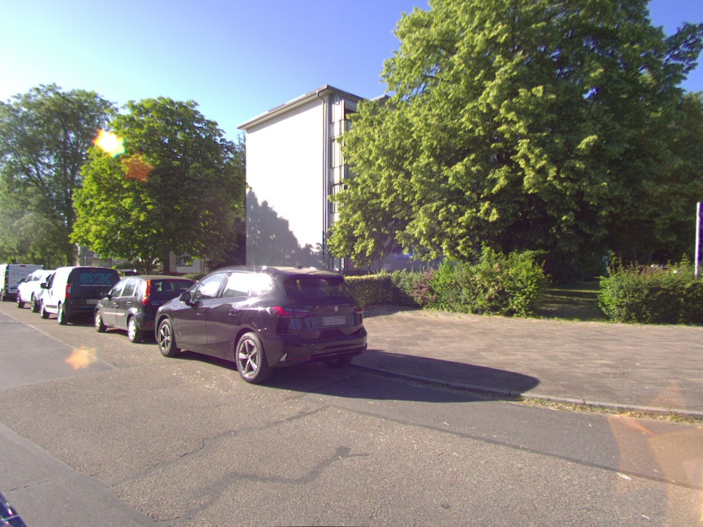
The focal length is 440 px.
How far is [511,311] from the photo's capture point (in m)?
13.3

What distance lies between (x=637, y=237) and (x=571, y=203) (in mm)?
6846

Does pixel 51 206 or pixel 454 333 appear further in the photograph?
pixel 51 206

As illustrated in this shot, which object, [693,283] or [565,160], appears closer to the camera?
[693,283]

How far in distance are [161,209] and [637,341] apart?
19297 millimetres

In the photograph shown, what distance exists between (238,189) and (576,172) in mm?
16624

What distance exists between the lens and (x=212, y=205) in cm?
2185

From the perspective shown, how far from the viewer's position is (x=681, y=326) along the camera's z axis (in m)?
11.3

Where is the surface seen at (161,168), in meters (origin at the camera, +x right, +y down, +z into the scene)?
(-9.66, -4.70, 21.65)

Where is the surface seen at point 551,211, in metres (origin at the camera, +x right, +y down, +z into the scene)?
(6.13, -1.54, 13.96)

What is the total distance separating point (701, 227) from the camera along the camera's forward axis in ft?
43.6

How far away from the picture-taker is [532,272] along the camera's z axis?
1272cm

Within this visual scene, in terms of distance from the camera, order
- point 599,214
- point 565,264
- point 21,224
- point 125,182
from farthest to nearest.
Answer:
point 21,224 → point 565,264 → point 125,182 → point 599,214

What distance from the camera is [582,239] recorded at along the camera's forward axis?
14.4 meters

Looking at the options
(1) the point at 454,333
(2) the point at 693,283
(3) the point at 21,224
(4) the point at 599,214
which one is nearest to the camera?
(1) the point at 454,333

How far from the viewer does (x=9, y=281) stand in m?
21.6

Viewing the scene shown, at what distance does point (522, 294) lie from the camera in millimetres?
12804

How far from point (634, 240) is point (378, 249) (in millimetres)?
10509

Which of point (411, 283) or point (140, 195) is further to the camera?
point (140, 195)

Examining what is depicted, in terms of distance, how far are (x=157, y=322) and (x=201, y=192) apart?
15.8 meters

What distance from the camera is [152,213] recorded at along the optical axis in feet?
66.9

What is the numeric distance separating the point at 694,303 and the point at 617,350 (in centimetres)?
578

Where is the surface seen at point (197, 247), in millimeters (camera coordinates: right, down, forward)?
(-8295, -801, 22989)
